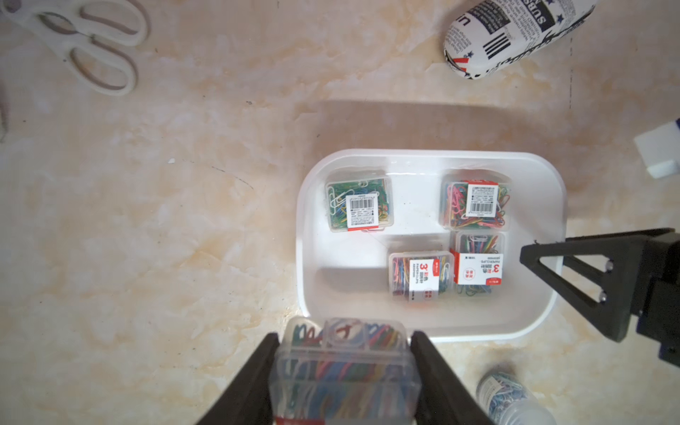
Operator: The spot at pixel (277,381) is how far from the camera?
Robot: Around 8 cm.
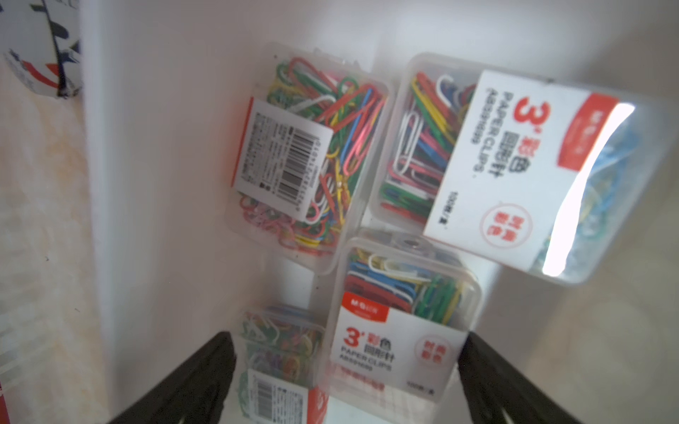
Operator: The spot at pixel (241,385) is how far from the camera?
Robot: Around 12 cm.
